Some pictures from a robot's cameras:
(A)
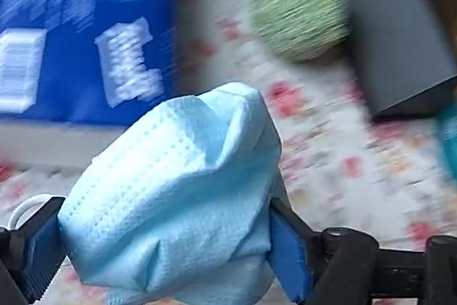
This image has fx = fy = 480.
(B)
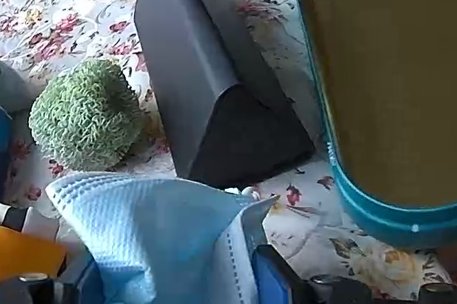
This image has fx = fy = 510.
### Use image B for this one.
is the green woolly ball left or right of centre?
Left.

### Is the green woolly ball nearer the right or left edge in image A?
Right.

